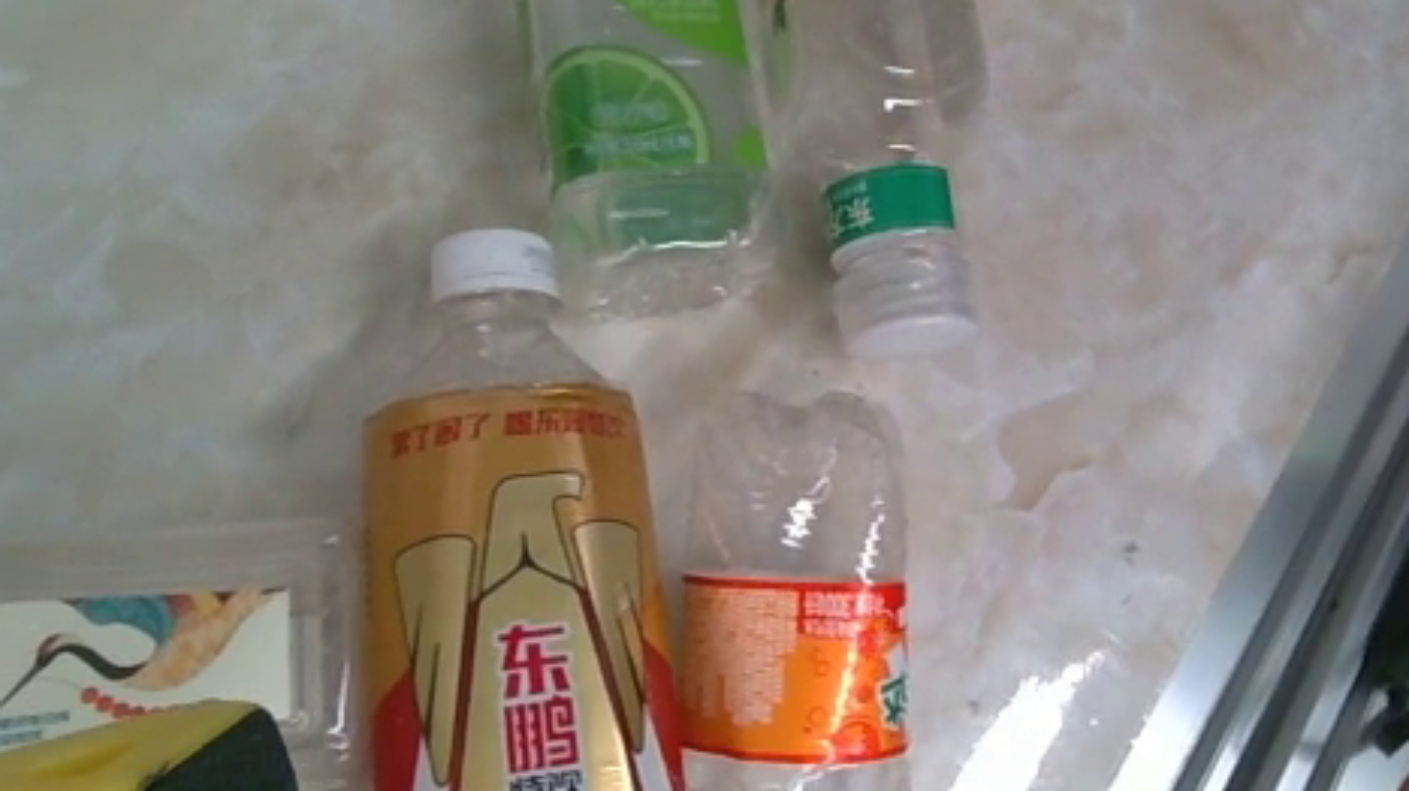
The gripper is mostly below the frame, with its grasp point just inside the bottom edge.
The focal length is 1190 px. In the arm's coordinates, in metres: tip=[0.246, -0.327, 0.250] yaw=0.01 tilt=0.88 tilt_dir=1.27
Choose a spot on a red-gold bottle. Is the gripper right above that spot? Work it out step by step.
Red-gold bottle: pixel (511, 723)
Where the gripper would land: (592, 785)
Error right in the image ≈ -0.017 m
Error up in the image ≈ 0.012 m
Image right, in the arm's axes = (cos(yaw), sin(yaw)) = (cos(0.01), sin(0.01)) = (1.000, 0.010)
Image up, in the arm's axes = (-sin(yaw), cos(yaw)) = (-0.010, 1.000)
Move = error right × image right + error up × image up = -0.017 × (1.000, 0.010) + 0.012 × (-0.010, 1.000) = (-0.017, 0.012) m
New position = tip + move = (0.246, -0.327) + (-0.017, 0.012) = (0.229, -0.315) m
Distance to move = √((-0.017)² + 0.012²) = 0.021 m
Lined up (within 0.02 m)? 0.021 ≥ 0.02, so no
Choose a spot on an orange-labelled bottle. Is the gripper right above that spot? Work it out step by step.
Orange-labelled bottle: pixel (791, 723)
Where the gripper would land: (592, 785)
Error right in the image ≈ 0.045 m
Error up in the image ≈ 0.015 m
Image right, in the arm's axes = (cos(yaw), sin(yaw)) = (cos(0.01), sin(0.01)) = (1.000, 0.010)
Image up, in the arm's axes = (-sin(yaw), cos(yaw)) = (-0.010, 1.000)
Move = error right × image right + error up × image up = 0.045 × (1.000, 0.010) + 0.015 × (-0.010, 1.000) = (0.045, 0.015) m
New position = tip + move = (0.246, -0.327) + (0.045, 0.015) = (0.291, -0.312) m
Distance to move = √(0.045² + 0.015²) = 0.047 m
Lined up (within 0.02 m)? 0.047 ≥ 0.02, so no
